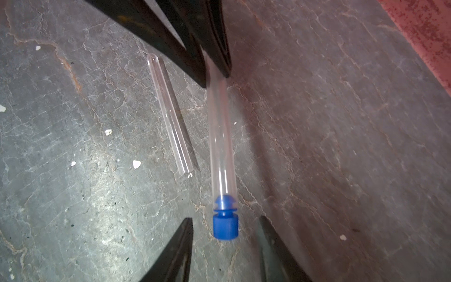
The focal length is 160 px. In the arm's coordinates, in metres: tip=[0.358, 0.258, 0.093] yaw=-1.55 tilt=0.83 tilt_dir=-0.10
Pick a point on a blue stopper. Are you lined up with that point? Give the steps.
Blue stopper: at (224, 226)
Spot straight below the gripper: (224, 229)
Error right in the image: about -0.001 m
Error up in the image: about 0.002 m
Image right, in the arm's axes = (cos(yaw), sin(yaw)) = (cos(-1.55), sin(-1.55)) = (0.021, -1.000)
Image up, in the arm's axes = (-sin(yaw), cos(yaw)) = (1.000, 0.021)
Move = error right * image right + error up * image up = -0.001 * (0.021, -1.000) + 0.002 * (1.000, 0.021) = (0.002, 0.001) m
Target = tip + move = (0.358, 0.258) + (0.002, 0.001) = (0.360, 0.259) m
Distance to move = sqrt(0.002^2 + 0.001^2) = 0.002 m
Lined up (within 0.02 m)? 0.002 < 0.02, so yes
